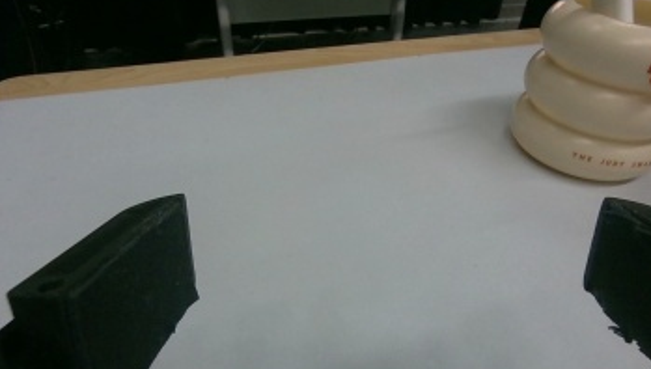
Q1. Pick the nearer of point (556, 189) and point (470, 43).
A1. point (556, 189)

Q2. Tell me how far into the scene point (403, 192) sits, measured from the camera.
A2. 250 mm

Q3. Which of point (562, 181) and point (34, 222) is at the greater distance from the camera?
A3. point (562, 181)

Q4. Give me the range from the camera to point (521, 289).
A4. 194 mm

Q5. What's the distance from my viewpoint to point (448, 330)?
A5. 176 mm

Q6. What distance is there between point (562, 181) and point (403, 192)?
A6. 111 mm

